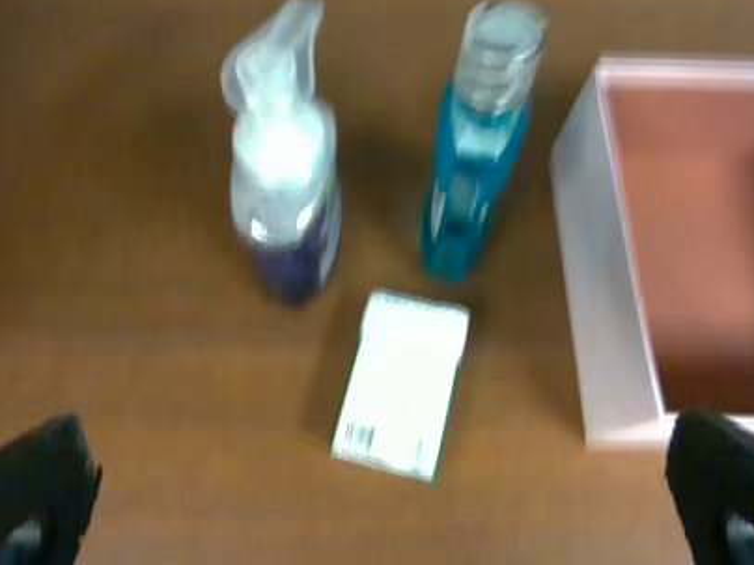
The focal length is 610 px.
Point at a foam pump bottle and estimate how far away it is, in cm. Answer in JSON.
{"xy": [284, 191], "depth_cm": 26.1}
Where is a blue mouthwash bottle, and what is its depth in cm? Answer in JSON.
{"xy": [488, 109], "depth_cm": 24.7}
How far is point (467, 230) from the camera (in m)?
0.315
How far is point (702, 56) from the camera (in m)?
0.461
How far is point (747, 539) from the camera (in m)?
0.082
